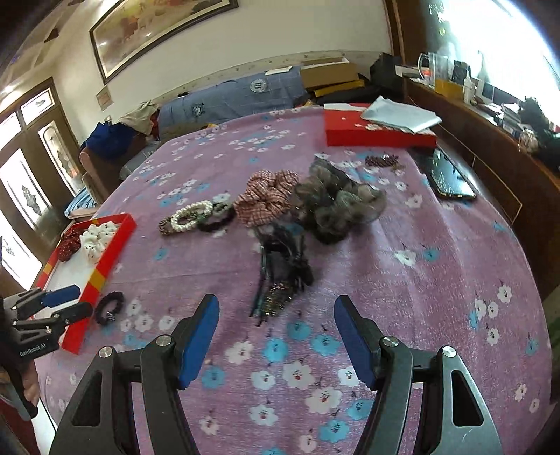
<question>whats closer to the camera the plaid scrunchie at (x=267, y=200) or the red box at (x=377, y=135)</question>
<answer>plaid scrunchie</answer>
<question>what is distance of pixel (x=362, y=291) to the camera
(in cm) Number only.</question>
<answer>17.9</answer>
<question>When you look at this picture and think about how far things are from the camera, which would you say is nearer, pixel (x=373, y=317) or the phone at (x=452, y=176)?</question>
<answer>pixel (x=373, y=317)</answer>
<question>Is pixel (x=282, y=294) set back farther from the camera than pixel (x=151, y=97)?</question>
<answer>no</answer>
